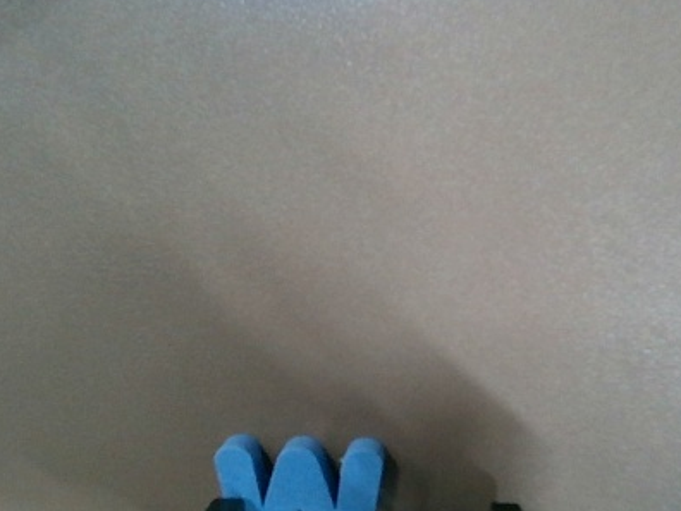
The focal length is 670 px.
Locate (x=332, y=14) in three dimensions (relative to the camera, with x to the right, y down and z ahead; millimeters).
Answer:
(-1, -51, 145)

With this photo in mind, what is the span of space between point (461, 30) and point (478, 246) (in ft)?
0.151

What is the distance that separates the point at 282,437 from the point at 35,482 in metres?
0.063

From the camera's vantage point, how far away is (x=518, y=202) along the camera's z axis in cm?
14.4

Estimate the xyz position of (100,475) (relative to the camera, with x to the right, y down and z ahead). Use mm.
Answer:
(-58, 54, 164)

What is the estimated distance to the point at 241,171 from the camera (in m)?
0.151

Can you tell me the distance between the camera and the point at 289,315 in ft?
0.505

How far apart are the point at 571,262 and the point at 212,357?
85 mm

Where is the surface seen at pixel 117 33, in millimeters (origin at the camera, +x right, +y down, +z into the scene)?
(-47, -47, 152)

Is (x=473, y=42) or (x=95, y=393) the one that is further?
(x=95, y=393)

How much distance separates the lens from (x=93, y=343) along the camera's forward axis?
16.1cm

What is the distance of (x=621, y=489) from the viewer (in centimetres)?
14.7

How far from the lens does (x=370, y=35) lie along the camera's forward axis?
0.144m

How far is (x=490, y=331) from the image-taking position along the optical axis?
148 millimetres

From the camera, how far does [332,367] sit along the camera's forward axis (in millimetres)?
154

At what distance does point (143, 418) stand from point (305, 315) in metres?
0.047

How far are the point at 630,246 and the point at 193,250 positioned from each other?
9.8 cm

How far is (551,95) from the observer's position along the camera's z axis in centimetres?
14.1

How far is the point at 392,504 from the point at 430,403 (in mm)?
27
